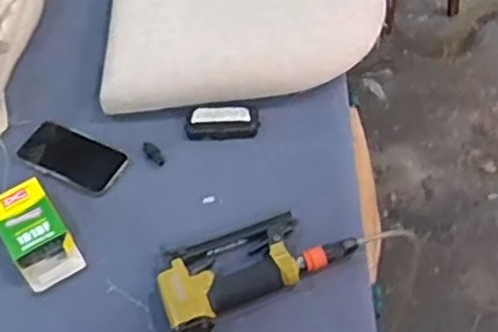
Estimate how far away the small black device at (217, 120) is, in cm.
102.8
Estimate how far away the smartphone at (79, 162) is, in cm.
100.8
